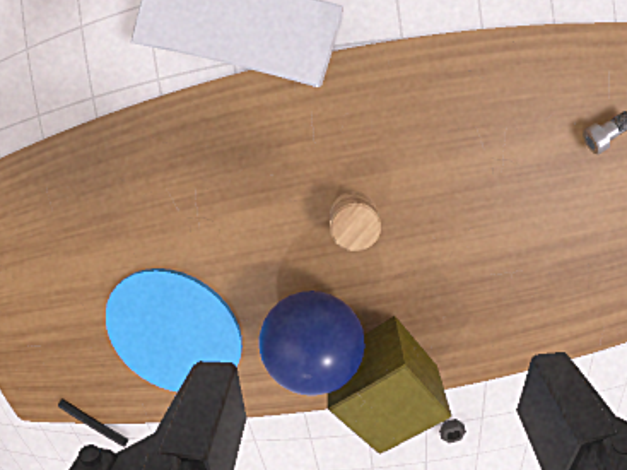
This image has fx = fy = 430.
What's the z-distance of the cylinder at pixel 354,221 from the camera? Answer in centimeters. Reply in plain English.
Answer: Along the camera's viewing axis, the cylinder at pixel 354,221 is 19.9 centimeters out.
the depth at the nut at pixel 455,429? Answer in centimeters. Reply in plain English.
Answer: The camera sees the nut at pixel 455,429 at a depth of 26.7 centimeters.
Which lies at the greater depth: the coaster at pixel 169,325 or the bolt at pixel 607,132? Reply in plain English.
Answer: Comparing how far the coaster at pixel 169,325 and the bolt at pixel 607,132 are from the camera, the farther is the coaster.
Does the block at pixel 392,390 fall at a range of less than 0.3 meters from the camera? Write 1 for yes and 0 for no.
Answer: 1
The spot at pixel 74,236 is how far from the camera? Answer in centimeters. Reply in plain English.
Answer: The range from the camera to the spot at pixel 74,236 is 23.6 centimeters.
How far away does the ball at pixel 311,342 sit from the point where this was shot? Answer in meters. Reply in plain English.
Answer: The distance between the lens and the ball at pixel 311,342 is 0.193 meters.
